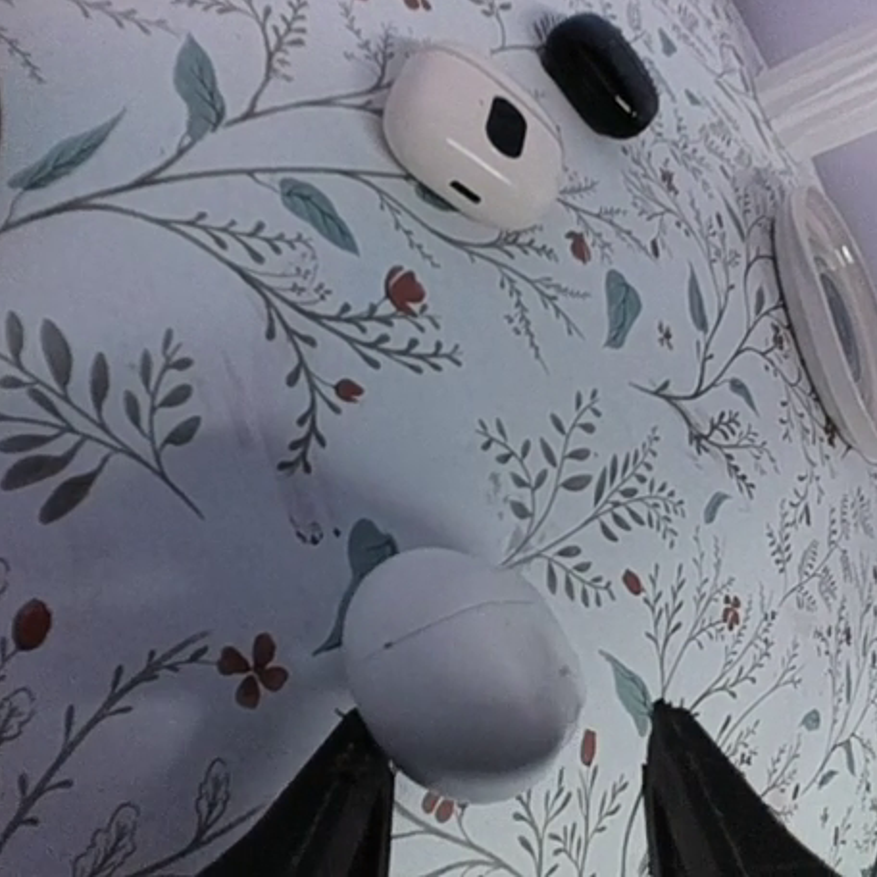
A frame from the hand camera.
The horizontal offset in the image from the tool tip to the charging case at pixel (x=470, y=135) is 0.5 inches to the left.
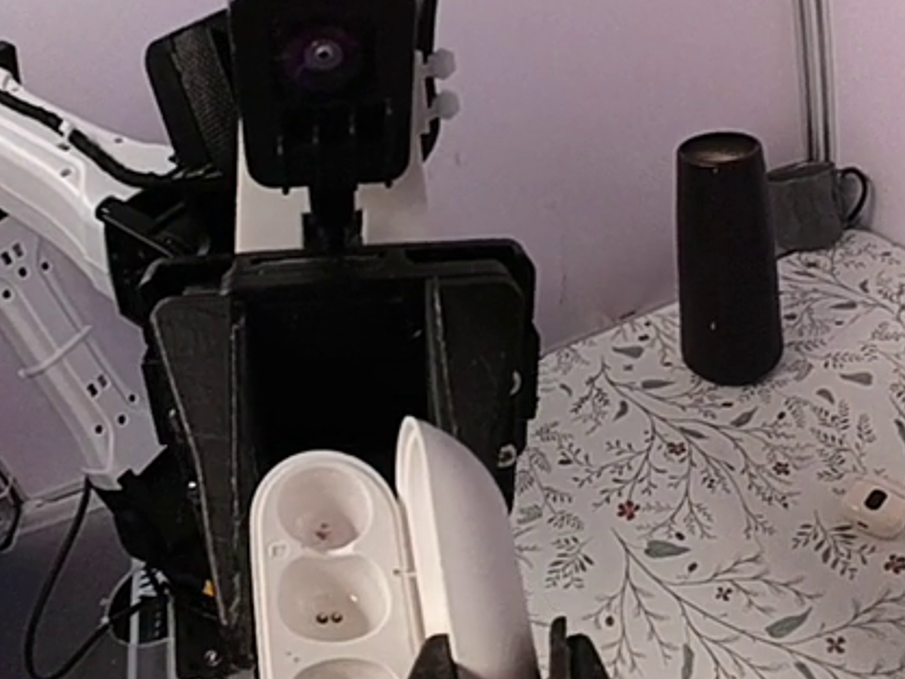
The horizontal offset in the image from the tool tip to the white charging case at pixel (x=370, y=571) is 0.8 inches to the left.
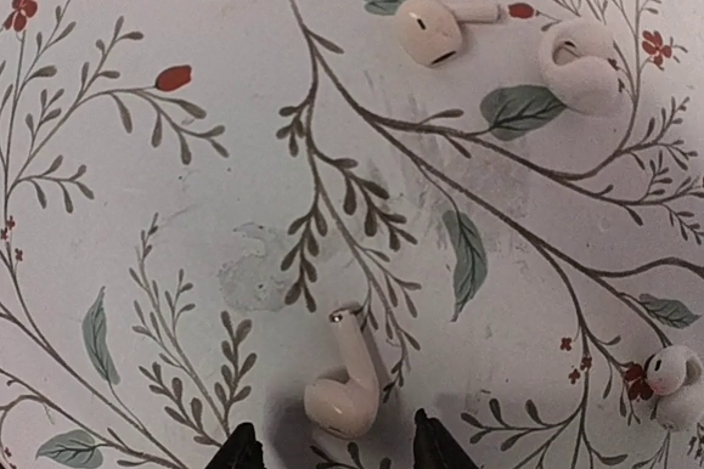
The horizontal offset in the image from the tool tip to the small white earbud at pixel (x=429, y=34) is 0.9 inches to the right.
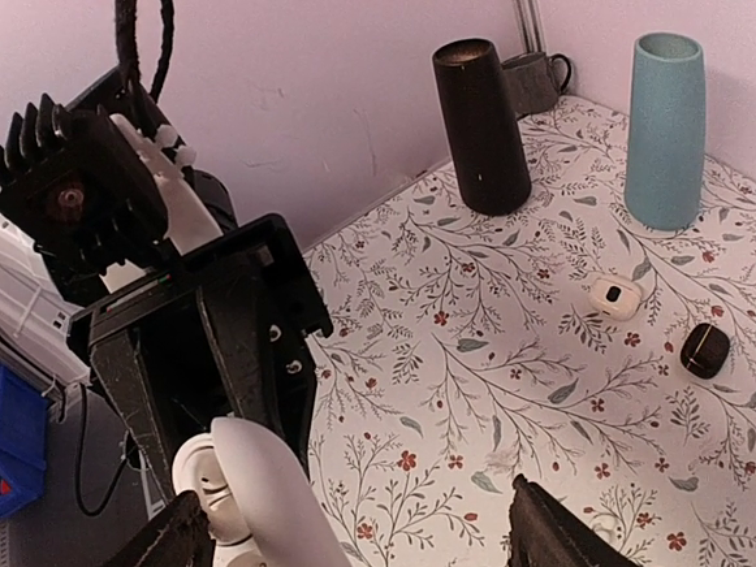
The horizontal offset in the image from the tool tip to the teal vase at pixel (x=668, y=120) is 12.0 inches to the right.
